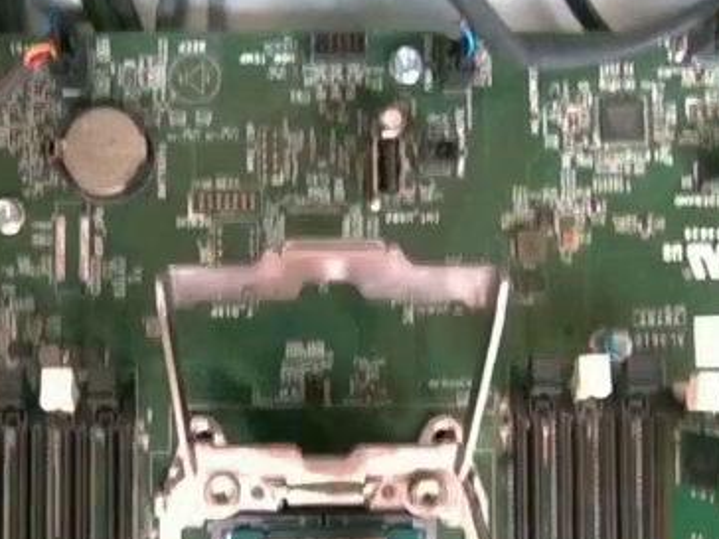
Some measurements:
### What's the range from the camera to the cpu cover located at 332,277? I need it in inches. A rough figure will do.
7

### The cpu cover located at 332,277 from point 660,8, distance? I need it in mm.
112

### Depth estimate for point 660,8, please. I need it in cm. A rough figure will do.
21

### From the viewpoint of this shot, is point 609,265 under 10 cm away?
No

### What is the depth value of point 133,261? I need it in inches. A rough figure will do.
7

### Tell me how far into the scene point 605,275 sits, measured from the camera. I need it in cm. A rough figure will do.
19

